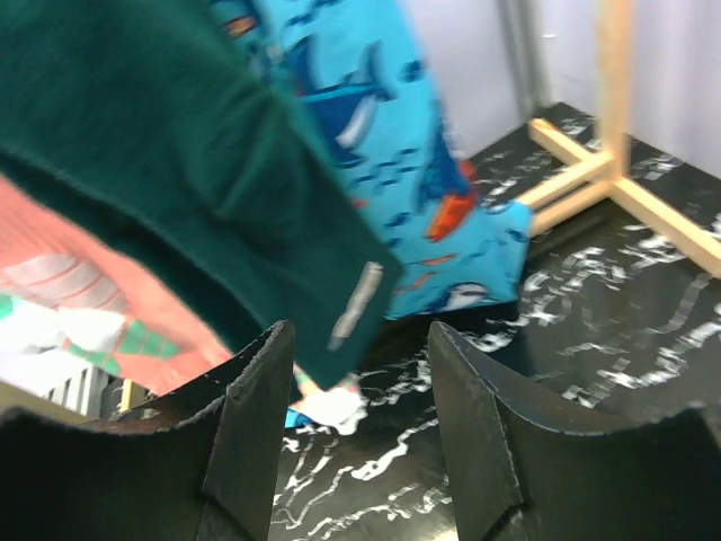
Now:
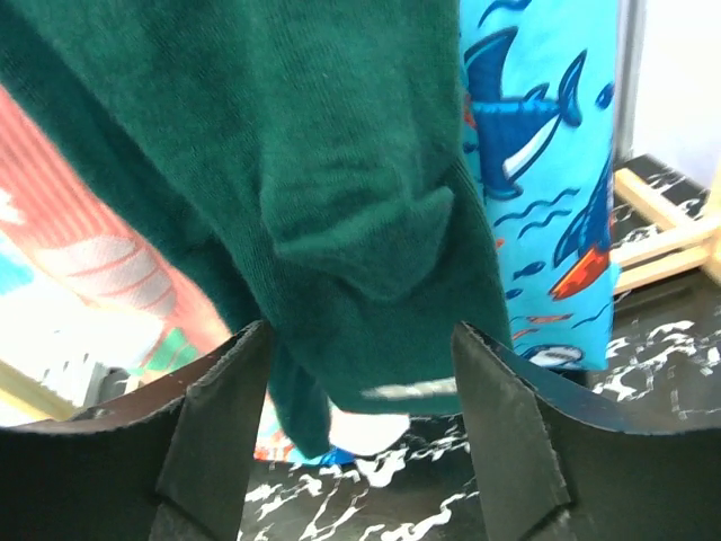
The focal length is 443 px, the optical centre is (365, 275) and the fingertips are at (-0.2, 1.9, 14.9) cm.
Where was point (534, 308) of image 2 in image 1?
[420, 252]
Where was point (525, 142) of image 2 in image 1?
[347, 119]
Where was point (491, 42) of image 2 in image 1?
[299, 48]
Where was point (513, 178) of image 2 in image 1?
[350, 149]
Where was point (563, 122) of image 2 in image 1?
[383, 98]
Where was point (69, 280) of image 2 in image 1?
[31, 288]
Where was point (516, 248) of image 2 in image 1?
[377, 204]
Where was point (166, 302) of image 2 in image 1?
[117, 300]
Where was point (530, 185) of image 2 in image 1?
[370, 152]
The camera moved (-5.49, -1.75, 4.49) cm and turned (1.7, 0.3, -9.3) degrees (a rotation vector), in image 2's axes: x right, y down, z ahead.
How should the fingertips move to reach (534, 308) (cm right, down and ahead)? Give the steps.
Match in image 1: (420, 252)
Lens distortion: small
Corrected for the turn = (420, 252) rotated by (-1.7, -0.3, 9.3) degrees = (420, 274)
Shift in x = 420 − 534 = -114 px
Pixels from centre = 420 − 365 = 55 px
Depth = (focal length × move right − pixels from centre × move ahead) / shift = (443 × (-5.49) − 55 × 4.49) / (-114) = (-2432.07 − 246.95) / (-114) = -2679.02 / (-114) = 23.5 cm
Right of the camera = (x − centre x) × depth / focal length = (534 − 365) × 23.5 / 443 = 9.0 cm
Down from the camera = (y − centre y) × depth / focal length = (308 − 275) × 23.5 / 443 = 1.8 cm
From the fingertips = (right, down, depth) − fingertips = (9.0, 1.8, 23.5) − (-0.2, 1.9, 14.9) = (9.2, -0.1, 8.6) cm
Would closing now pinch that exact spot? no
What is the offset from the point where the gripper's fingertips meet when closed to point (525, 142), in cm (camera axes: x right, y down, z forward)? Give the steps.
Match in image 1: (347, 119)
Lens distortion: small
Corrected for the turn = (347, 119) rotated by (-1.7, -0.3, 9.3) degrees = (369, 133)
Shift in x = 369 − 525 = -156 px
Pixels from centre = 369 − 365 = 4 px
Depth = (focal length × move right − pixels from centre × move ahead) / shift = (443 × (-5.49) − 4 × 4.49) / (-156) = (-2432.07 − 17.96) / (-156) = -2450.03 / (-156) = 15.7 cm
Right of the camera = (x − centre x) × depth / focal length = (525 − 365) × 15.7 / 443 = 5.7 cm
Down from the camera = (y − centre y) × depth / focal length = (142 − 275) × 15.7 / 443 = -4.7 cm
From the fingertips = (right, down, depth) − fingertips = (5.7, -4.7, 15.7) − (-0.2, 1.9, 14.9) = (5.9, -6.6, 0.8) cm
Would closing now pinch that exact spot? no
